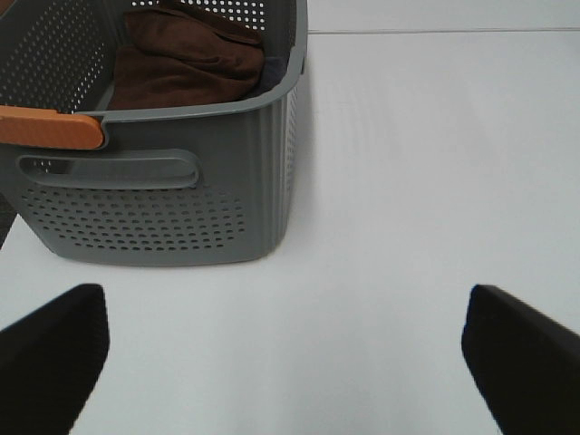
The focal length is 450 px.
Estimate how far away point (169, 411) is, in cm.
31.5
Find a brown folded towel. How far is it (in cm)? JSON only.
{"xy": [187, 63], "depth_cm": 49.3}
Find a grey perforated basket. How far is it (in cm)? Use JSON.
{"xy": [163, 208], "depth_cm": 31.6}
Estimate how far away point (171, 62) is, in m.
0.494
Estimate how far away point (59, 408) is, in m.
0.097
